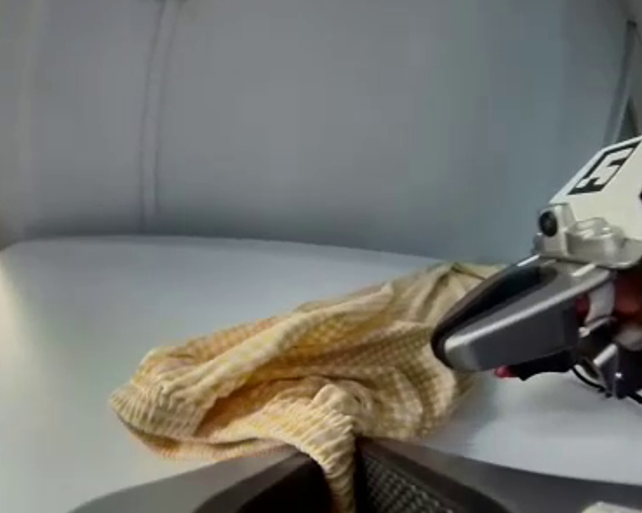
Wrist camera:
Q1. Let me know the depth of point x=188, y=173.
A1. Estimated at 480 millimetres.

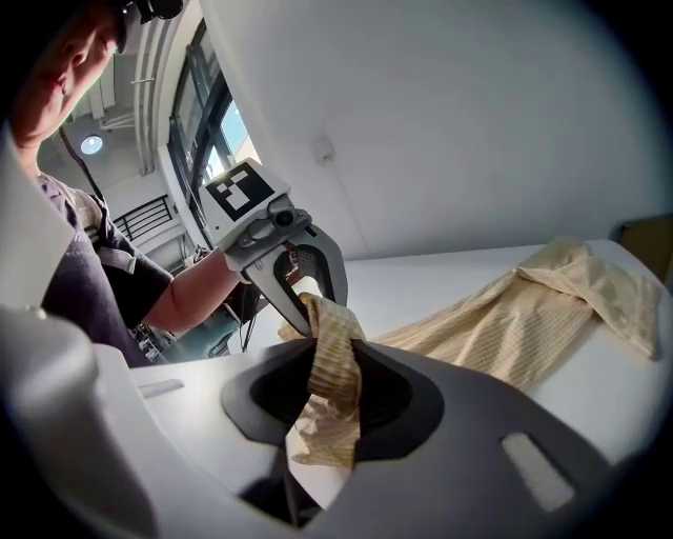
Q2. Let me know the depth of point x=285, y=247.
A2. Estimated at 162 millimetres.

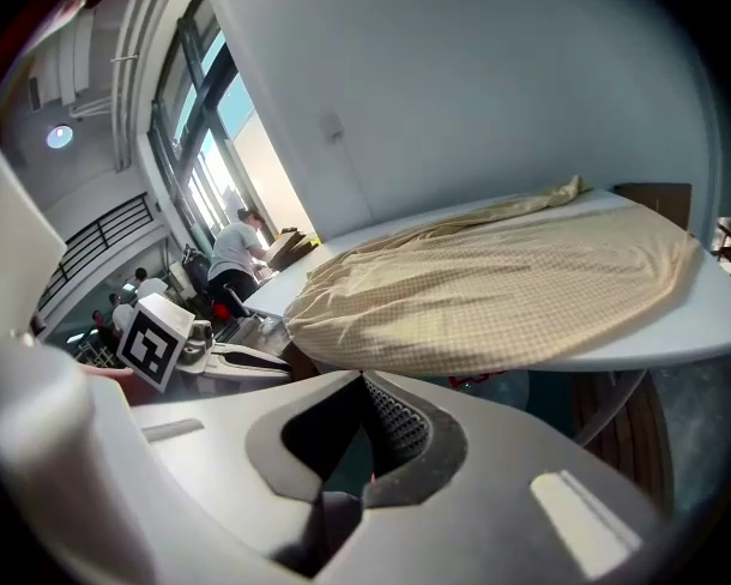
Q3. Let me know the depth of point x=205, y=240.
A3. Estimated at 2475 millimetres.

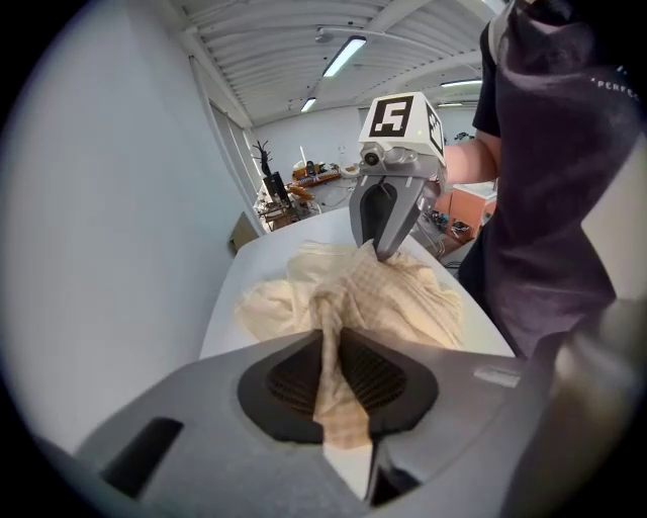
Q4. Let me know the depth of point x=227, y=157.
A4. Estimated at 1161 millimetres.

